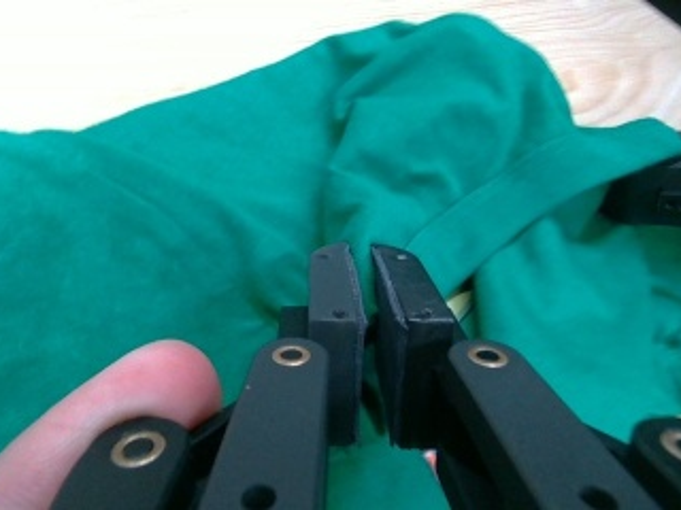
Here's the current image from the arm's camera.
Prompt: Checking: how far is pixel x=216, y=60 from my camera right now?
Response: ~16.6 cm.

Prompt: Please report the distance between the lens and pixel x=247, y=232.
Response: ~10.5 cm.

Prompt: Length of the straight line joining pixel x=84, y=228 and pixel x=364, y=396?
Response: ~6.6 cm.

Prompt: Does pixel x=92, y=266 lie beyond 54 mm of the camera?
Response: Yes.

